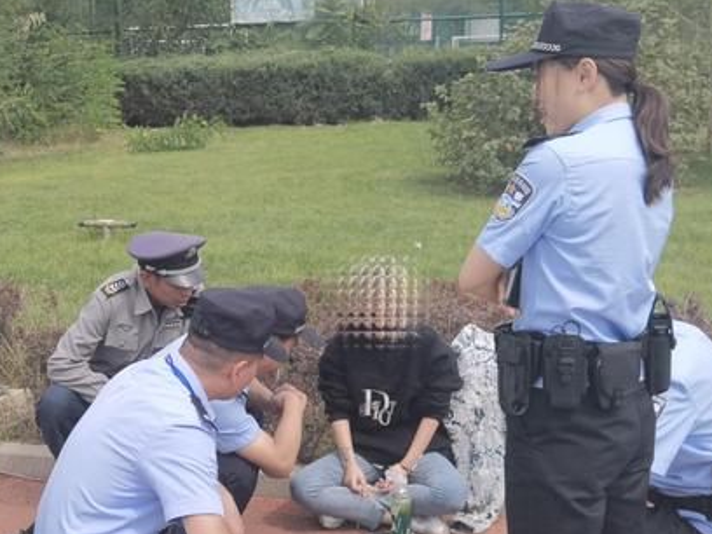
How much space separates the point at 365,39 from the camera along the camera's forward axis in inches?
947

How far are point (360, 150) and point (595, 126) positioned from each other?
1314 centimetres

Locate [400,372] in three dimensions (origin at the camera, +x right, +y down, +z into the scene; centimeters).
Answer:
(16, 39, 453)

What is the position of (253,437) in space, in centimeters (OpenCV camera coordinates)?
(-32, 53, 379)

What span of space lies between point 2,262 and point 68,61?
8.75m

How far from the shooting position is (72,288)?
301 inches

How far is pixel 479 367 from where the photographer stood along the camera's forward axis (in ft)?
15.5

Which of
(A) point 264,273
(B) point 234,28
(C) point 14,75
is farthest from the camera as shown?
(B) point 234,28

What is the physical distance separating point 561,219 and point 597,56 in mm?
366

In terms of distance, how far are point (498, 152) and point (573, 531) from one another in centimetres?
870

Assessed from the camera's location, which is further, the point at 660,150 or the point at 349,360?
the point at 349,360

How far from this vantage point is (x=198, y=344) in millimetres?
3047

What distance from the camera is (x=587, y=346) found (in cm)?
266

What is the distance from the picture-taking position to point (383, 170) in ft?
44.3

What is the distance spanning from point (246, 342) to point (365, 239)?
20.6 ft

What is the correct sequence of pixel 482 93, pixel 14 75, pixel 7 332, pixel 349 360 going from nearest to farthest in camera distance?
pixel 349 360
pixel 7 332
pixel 482 93
pixel 14 75

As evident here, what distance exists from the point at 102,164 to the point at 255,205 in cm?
421

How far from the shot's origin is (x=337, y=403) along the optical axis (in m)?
4.58

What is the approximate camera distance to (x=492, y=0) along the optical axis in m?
24.5

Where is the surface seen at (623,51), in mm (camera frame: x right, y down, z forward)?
(577, -466, 2738)

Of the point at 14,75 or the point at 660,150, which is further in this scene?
the point at 14,75

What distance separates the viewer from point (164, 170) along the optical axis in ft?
46.4

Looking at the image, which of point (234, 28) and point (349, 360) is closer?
point (349, 360)
